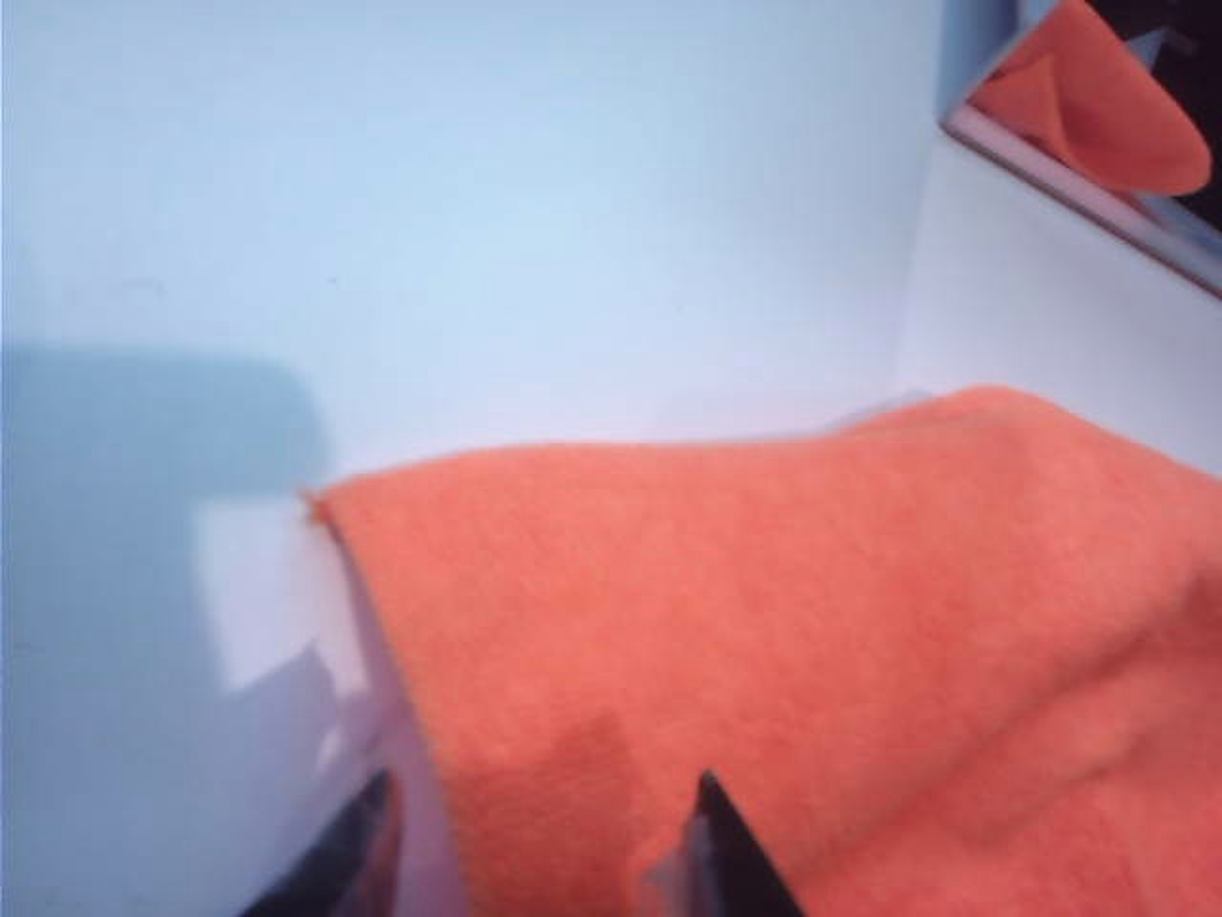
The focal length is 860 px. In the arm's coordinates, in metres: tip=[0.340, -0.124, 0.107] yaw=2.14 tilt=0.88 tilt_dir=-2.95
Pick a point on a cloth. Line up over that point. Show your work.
Cloth: at (1072, 90)
Where the gripper would land: (472, 788)
Offset right in the image ≈ 0.153 m
Offset up in the image ≈ 0.174 m
Image right, in the arm's axes = (cos(yaw), sin(yaw)) = (cos(2.14), sin(2.14)) = (-0.539, 0.842)
Image up, in the arm's axes = (-sin(yaw), cos(yaw)) = (-0.842, -0.539)
Move = offset right * image right + offset up * image up = 0.153 * (-0.539, 0.842) + 0.174 * (-0.842, -0.539) = (-0.229, 0.035) m
Target = tip + move = (0.340, -0.124) + (-0.229, 0.035) = (0.111, -0.089) m
Length of the move = sqrt((-0.229)^2 + 0.035^2) = 0.232 m
Already lined up (within 0.02 m)? 0.232 >= 0.02, so no
